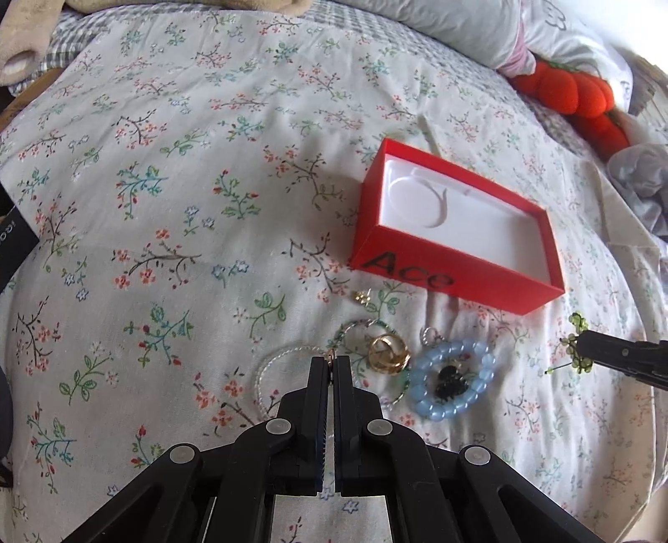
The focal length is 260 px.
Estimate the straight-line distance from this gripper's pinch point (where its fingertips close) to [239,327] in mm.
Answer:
80

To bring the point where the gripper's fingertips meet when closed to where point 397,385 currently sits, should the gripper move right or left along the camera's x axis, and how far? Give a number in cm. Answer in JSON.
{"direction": "right", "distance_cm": 4.3}

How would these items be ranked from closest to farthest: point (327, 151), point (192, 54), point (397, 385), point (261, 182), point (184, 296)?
point (184, 296) < point (397, 385) < point (261, 182) < point (327, 151) < point (192, 54)

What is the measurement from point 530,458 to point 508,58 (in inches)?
31.88

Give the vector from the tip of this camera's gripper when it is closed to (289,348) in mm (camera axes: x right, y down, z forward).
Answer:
(-28, 8, 59)

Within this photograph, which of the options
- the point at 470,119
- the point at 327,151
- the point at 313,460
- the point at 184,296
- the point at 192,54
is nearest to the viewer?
the point at 313,460

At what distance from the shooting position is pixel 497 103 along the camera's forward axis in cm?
41.1

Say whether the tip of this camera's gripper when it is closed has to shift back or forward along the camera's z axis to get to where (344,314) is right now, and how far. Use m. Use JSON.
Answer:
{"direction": "forward", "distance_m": 0.082}

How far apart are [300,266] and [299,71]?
0.309m

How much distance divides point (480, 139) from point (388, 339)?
376 millimetres

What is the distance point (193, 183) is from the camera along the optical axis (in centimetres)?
21.6

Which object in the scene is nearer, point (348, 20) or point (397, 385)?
point (397, 385)

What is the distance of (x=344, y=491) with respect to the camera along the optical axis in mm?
64

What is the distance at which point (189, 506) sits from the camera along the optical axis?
0.162 ft

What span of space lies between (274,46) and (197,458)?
1.524ft

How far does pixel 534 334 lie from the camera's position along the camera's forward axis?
246 millimetres

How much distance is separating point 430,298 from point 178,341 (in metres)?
0.189

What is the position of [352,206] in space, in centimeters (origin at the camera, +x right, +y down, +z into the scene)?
(1.5, -6.3, 25.6)

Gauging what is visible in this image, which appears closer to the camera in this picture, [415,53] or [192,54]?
[192,54]

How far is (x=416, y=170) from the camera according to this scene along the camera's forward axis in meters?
0.240

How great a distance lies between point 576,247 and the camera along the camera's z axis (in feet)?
1.138

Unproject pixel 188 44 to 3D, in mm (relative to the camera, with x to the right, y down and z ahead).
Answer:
(-216, -347, 312)

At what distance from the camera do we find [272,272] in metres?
0.204

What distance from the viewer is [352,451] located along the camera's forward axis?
7.0 centimetres

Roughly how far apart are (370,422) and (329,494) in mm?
113

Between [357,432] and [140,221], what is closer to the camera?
[357,432]

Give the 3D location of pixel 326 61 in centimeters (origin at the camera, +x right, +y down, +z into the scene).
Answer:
(-1.2, -30.7, 35.0)
